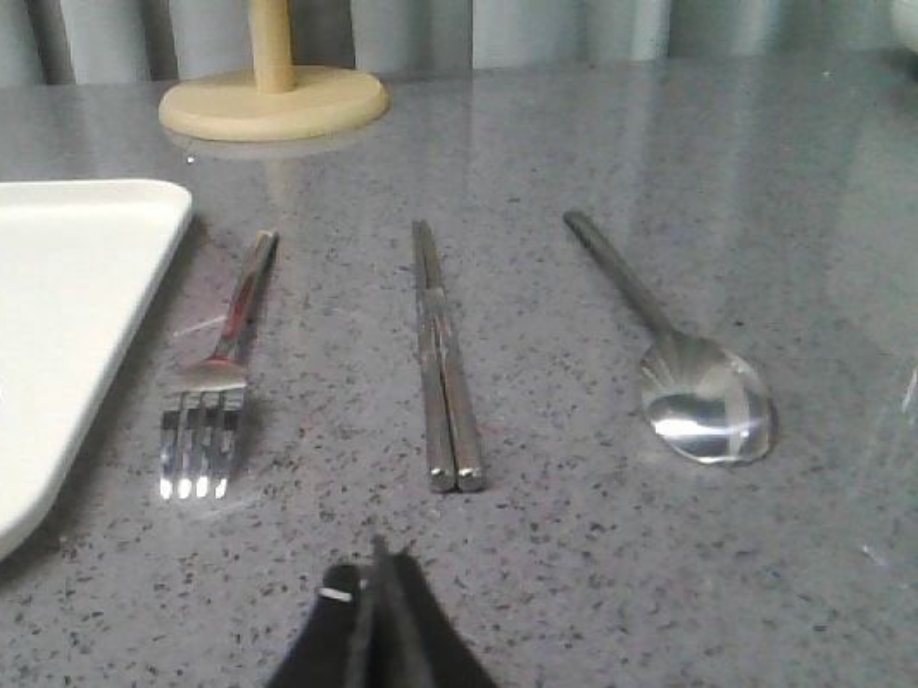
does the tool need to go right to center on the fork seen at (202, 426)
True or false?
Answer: false
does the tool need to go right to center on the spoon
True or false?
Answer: true
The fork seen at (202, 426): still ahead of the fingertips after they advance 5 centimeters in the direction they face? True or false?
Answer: true
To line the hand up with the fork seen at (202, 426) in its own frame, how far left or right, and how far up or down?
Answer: 4.9 centimeters left / 2.3 centimeters down
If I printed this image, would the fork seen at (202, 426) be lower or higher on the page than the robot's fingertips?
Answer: higher
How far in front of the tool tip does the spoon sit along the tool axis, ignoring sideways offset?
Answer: 13.3 centimeters
